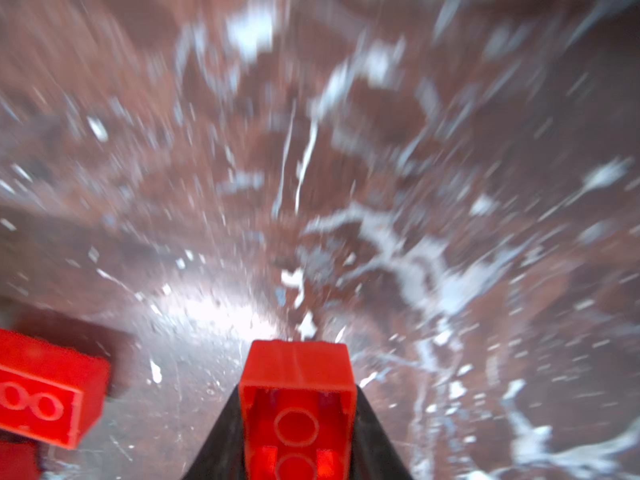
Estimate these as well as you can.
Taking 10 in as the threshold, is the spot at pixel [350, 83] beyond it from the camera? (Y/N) N
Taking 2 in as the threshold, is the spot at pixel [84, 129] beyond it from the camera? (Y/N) Y
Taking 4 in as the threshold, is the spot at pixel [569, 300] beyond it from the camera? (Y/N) Y
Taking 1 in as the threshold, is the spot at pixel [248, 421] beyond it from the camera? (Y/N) Y
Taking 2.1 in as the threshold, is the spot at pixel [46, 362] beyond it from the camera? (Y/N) Y
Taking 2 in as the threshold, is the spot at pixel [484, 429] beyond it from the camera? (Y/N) Y
